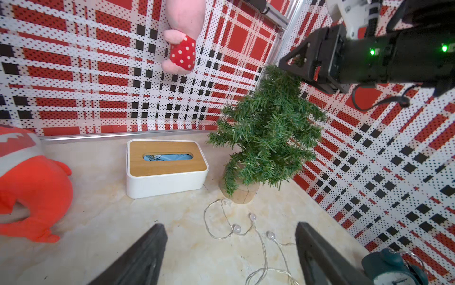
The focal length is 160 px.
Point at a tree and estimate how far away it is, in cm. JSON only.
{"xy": [274, 130], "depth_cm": 28.2}
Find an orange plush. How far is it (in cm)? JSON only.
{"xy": [46, 198], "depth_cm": 24.9}
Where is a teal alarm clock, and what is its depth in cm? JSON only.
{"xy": [386, 268], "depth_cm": 35.0}
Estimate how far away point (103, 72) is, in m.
0.413
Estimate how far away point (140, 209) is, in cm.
33.2
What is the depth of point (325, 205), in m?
0.610
